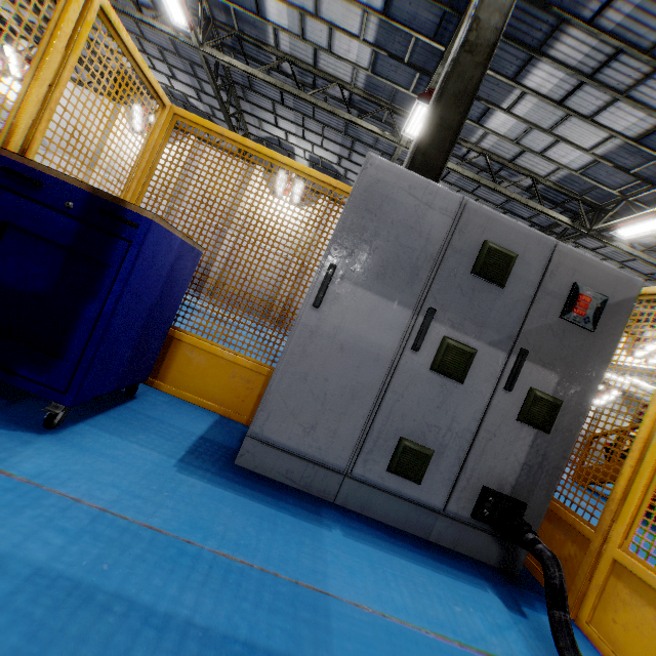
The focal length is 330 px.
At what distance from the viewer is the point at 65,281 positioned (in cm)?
167

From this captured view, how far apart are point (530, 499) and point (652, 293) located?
171cm

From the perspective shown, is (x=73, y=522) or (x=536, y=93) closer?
(x=73, y=522)

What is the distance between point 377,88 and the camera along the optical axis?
36.3 ft

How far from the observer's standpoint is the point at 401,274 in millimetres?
2121

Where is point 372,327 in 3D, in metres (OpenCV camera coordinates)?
(0.29, 0.00, 2.12)

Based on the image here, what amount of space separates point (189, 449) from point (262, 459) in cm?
46

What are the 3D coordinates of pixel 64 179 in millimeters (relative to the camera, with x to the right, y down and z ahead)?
(-1322, -742, 1643)

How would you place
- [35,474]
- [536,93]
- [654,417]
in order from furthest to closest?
1. [536,93]
2. [654,417]
3. [35,474]

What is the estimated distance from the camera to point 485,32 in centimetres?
377

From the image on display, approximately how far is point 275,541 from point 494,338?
69.3 inches

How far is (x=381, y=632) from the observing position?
4.32 ft

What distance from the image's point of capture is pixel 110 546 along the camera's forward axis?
1187 millimetres

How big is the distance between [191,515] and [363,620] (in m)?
0.86

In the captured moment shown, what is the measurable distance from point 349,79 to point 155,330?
41.0 ft

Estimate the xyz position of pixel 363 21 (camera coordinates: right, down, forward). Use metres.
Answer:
(0.96, -8.32, 8.89)

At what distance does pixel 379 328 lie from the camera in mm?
2121

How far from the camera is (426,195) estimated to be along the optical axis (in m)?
2.12

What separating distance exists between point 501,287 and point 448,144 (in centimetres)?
246

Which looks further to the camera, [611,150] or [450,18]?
[611,150]

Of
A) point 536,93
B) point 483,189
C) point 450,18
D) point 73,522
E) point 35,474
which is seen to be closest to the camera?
point 73,522

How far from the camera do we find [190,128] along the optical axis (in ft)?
60.6

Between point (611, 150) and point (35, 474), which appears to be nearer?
point (35, 474)
